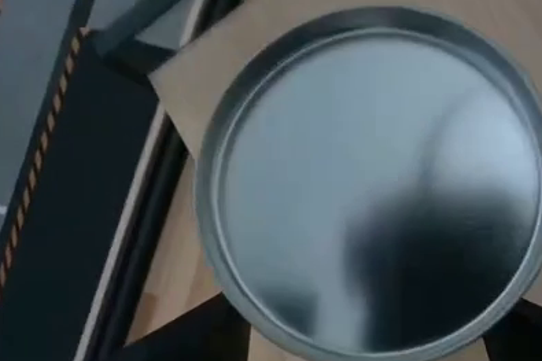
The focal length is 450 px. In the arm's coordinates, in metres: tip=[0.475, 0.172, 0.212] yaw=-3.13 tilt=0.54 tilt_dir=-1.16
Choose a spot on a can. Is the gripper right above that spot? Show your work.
Can: pixel (373, 176)
Going straight down, the gripper lands at: (376, 312)
Offset right in the image ≈ 0.005 m
Offset up in the image ≈ 0.025 m
Image right, in the arm's axes = (cos(yaw), sin(yaw)) = (cos(-3.13), sin(-3.13)) = (-1.000, -0.012)
Image up, in the arm's axes = (-sin(yaw), cos(yaw)) = (0.012, -1.000)
Move = offset right * image right + offset up * image up = 0.005 * (-1.000, -0.012) + 0.025 * (0.012, -1.000) = (-0.005, -0.025) m
Target = tip + move = (0.475, 0.172) + (-0.005, -0.025) = (0.470, 0.147) m
Distance to move = sqrt((-0.005)^2 + (-0.025)^2) = 0.025 m
Lined up (within 0.02 m)? 0.025 >= 0.02, so no
